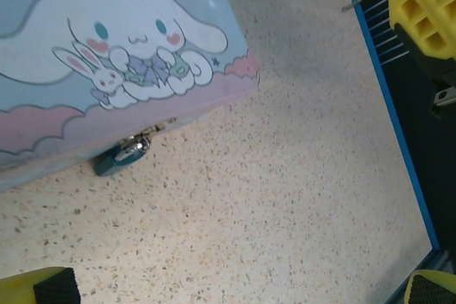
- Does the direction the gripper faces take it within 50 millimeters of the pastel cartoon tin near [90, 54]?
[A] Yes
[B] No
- B
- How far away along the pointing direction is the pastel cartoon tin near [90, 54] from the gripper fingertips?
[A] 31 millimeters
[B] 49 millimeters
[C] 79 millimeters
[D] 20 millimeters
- C
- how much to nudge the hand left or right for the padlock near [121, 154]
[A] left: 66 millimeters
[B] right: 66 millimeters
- A
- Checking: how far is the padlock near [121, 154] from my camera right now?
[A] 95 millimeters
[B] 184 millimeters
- B
